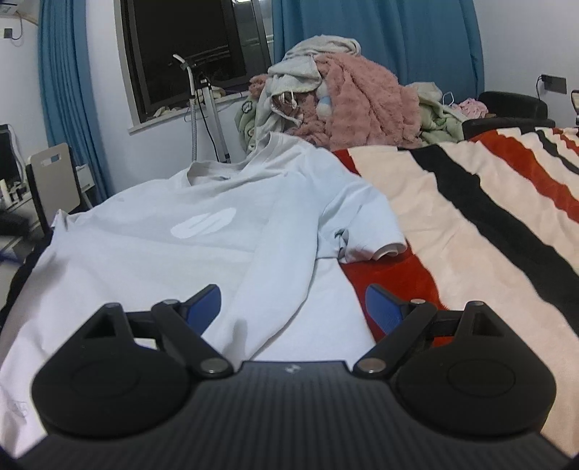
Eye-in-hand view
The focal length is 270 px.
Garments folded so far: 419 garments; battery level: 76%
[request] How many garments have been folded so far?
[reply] So far, 419 garments have been folded.
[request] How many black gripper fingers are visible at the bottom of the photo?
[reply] Two gripper fingers.
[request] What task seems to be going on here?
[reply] The gripper seems to be handling or folding laundry on a bed.
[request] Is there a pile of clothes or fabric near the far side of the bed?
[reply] Yes, there is a pile of fabric there.
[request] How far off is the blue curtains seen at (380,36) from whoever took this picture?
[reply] around 124.9 cm
